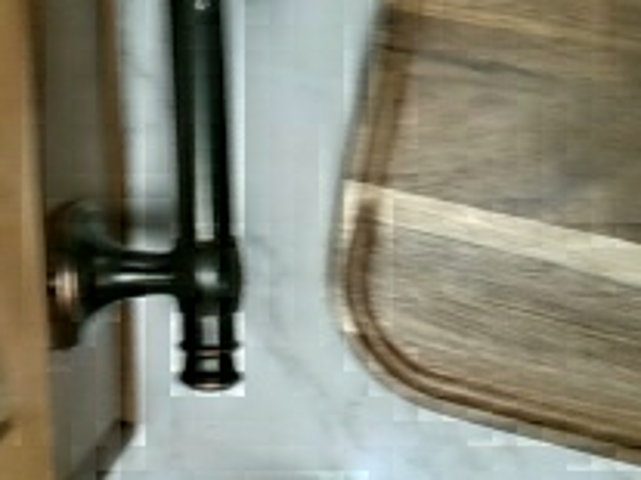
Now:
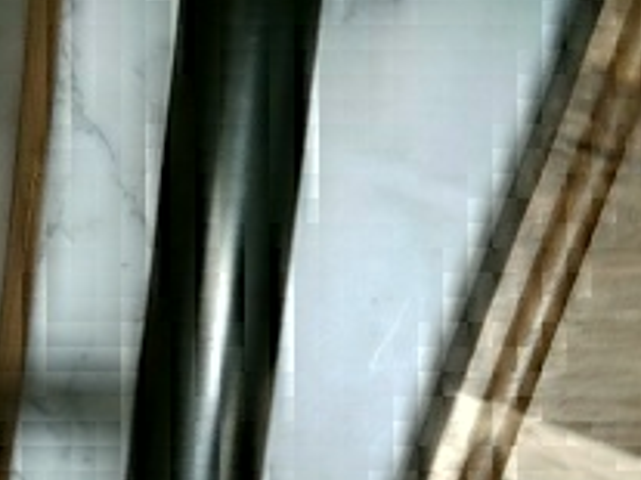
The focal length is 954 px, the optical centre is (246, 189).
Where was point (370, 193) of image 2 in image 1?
[292, 89]
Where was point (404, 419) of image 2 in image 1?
[325, 203]
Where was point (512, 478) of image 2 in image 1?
[384, 220]
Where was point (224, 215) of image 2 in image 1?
[203, 93]
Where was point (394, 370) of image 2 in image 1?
[318, 179]
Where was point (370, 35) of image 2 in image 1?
[280, 6]
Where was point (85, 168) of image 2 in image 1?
[142, 97]
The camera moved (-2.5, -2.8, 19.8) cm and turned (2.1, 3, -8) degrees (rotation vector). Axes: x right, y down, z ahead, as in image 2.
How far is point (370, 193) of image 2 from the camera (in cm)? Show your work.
Match in image 1: (292, 89)
Lens distortion: small
With the camera's turn undone = (292, 89) rotated by (-2.1, -3, 8) degrees = (253, 128)
Shift in x = 253 − 370 = -117 px
Pixels from centre = 253 − 246 = 7 px
Depth = (focal length × move right − pixels from centre × move ahead) ÷ shift = (954 × (-2.5) − 7 × 19.8) ÷ (-117) = (-2385 − 138.6) ÷ (-117) = -2523.6 ÷ (-117) = 21.6 cm
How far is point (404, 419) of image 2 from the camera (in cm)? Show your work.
Match in image 1: (325, 203)
Lens distortion: small
With the camera's turn undone = (325, 203) rotated by (-2.1, -3, 8) degrees = (270, 245)
Shift in y = 245 − 419 = -174 px
Pixels from centre = 245 − 189 = 56 px
Depth = (focal length × move down − pixels from centre × move ahead) ÷ shift = (954 × (-2.8) − 56 × 19.8) ÷ (-174) = (-2671.2 − 1108.8) ÷ (-174) = -3780 ÷ (-174) = 21.7 cm
